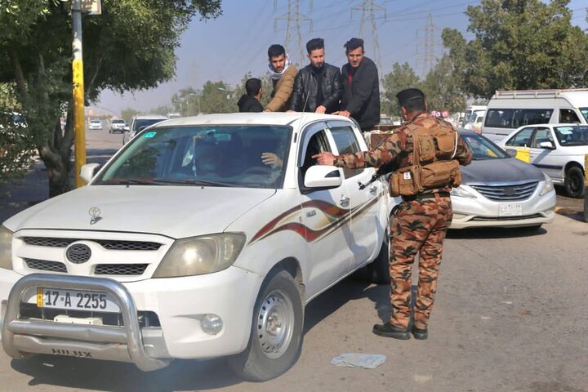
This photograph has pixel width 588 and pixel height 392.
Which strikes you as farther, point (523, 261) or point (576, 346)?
point (523, 261)

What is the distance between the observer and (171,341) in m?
3.98

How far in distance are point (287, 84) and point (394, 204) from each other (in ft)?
6.46

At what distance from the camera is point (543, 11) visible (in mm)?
32219

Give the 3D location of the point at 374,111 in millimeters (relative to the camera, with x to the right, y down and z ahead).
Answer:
(942, -990, 8320)

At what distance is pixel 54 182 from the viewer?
541 inches

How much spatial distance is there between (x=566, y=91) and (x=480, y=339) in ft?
50.0

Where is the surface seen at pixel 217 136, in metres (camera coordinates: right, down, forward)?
(-0.60, -0.46, 5.55)

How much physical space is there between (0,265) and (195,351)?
1.40 meters

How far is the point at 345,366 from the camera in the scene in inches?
195

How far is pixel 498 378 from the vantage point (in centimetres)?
471

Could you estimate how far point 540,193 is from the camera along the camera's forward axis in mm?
10031

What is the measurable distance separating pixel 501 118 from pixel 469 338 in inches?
686

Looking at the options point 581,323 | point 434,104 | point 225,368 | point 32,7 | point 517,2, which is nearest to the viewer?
point 225,368

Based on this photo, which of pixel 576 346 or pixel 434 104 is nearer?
pixel 576 346

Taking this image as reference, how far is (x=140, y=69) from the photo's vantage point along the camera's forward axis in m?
19.2

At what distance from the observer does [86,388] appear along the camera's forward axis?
4562 millimetres

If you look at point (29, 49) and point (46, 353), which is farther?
point (29, 49)

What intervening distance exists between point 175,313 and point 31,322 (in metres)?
0.88

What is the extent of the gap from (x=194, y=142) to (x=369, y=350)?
6.86 ft

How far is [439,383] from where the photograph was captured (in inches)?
182

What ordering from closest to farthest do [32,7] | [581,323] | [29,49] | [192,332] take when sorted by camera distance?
[192,332], [581,323], [32,7], [29,49]

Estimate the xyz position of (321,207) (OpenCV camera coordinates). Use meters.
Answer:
(0.20, 0.08, 5.30)
